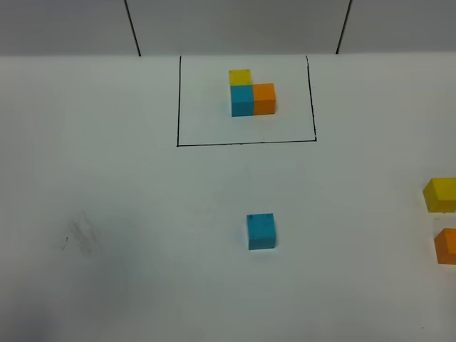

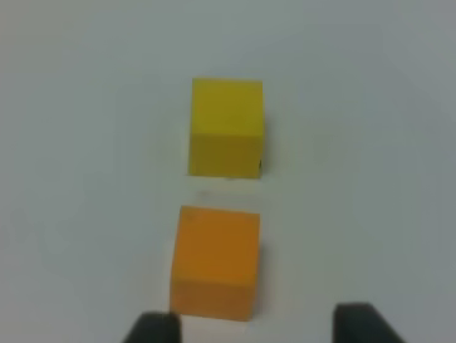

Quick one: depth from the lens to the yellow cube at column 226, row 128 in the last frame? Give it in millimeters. 413
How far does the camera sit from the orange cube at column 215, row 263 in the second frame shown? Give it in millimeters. 364
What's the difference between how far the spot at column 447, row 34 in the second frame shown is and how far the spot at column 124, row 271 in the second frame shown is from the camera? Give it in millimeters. 128
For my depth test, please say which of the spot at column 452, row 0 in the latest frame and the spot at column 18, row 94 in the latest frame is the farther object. spot at column 452, row 0 in the latest frame
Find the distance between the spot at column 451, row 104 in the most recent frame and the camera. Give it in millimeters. 491
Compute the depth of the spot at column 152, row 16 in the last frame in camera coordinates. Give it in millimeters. 523
